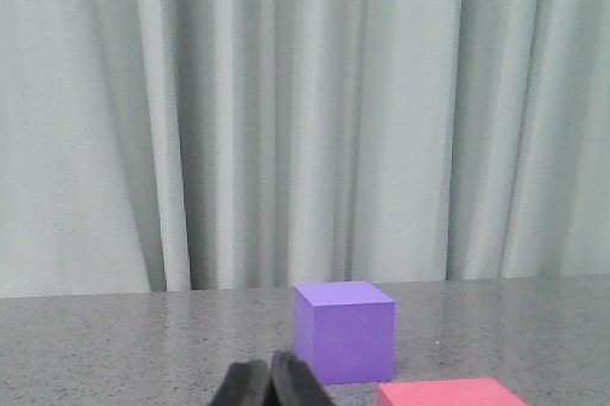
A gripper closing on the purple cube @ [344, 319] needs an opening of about 7.8 cm.
